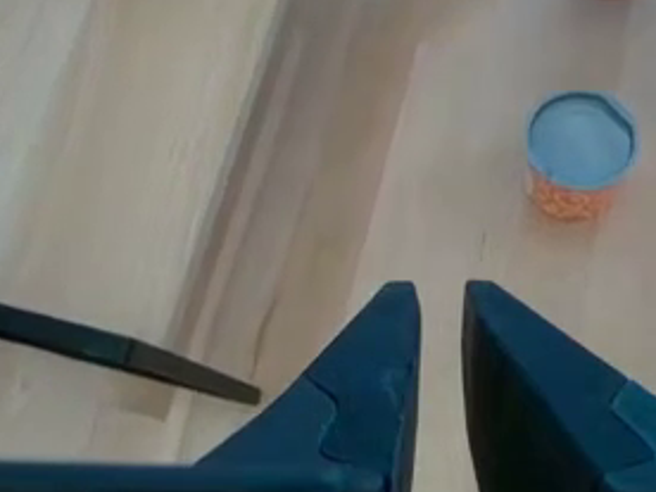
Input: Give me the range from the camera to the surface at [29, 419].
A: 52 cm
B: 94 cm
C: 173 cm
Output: A
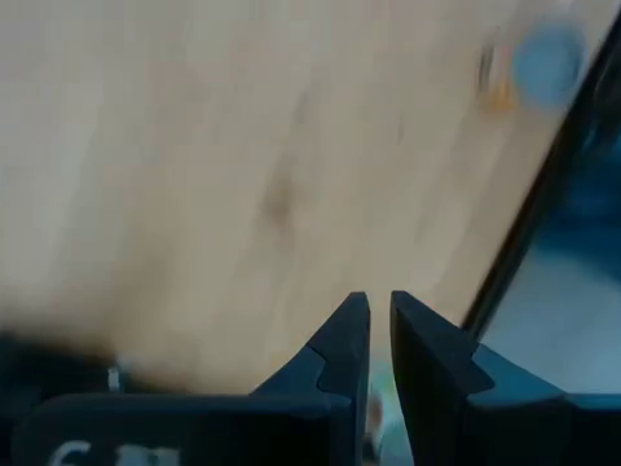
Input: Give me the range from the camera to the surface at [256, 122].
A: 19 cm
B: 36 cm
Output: B
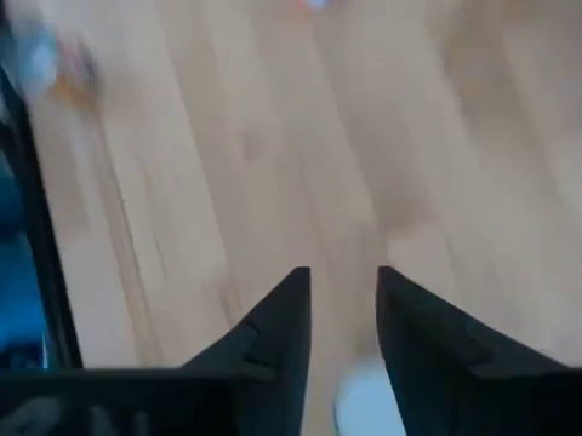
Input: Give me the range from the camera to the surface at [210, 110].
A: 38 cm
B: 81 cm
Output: A
